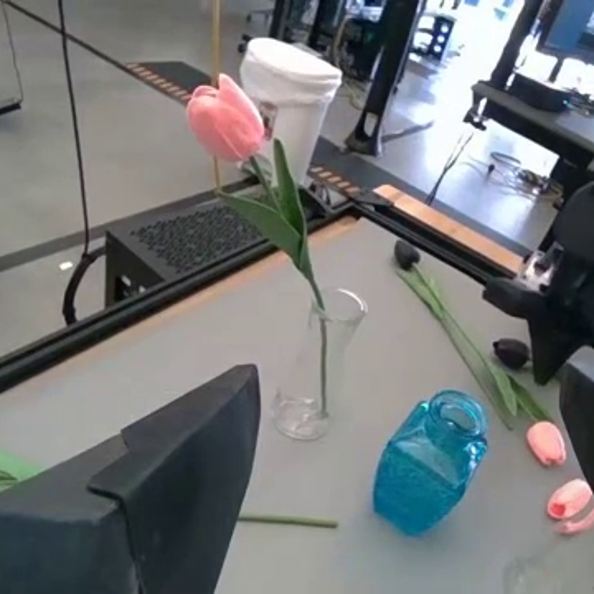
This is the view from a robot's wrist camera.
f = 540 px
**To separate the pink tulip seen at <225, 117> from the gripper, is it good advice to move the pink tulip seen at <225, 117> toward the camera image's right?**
No

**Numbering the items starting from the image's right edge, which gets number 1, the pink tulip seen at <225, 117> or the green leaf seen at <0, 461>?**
The pink tulip

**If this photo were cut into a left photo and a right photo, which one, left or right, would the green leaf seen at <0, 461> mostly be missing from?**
Right

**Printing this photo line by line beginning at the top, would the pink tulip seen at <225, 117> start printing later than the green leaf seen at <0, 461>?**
No

